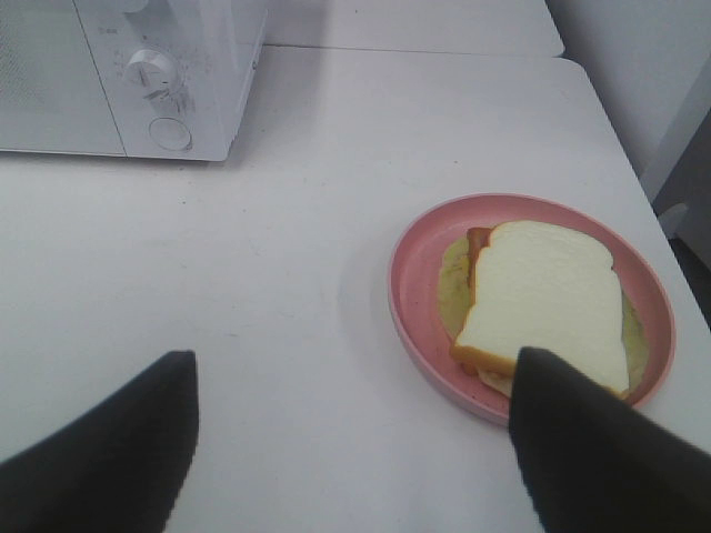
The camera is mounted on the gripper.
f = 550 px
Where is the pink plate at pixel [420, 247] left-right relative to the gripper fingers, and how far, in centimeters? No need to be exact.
right 6

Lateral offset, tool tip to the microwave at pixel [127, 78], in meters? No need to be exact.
left 0.17

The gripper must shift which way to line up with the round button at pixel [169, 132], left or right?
left

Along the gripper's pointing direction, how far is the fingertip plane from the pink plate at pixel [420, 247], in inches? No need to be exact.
13

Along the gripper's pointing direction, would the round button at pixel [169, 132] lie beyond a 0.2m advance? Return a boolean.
true

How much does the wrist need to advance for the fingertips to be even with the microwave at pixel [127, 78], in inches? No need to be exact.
14

